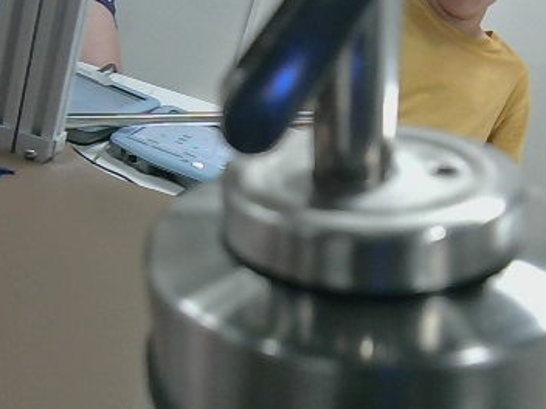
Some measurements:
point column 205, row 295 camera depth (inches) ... 9.0
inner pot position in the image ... Inner pot not visible
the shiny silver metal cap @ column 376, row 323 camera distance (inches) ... 8.4
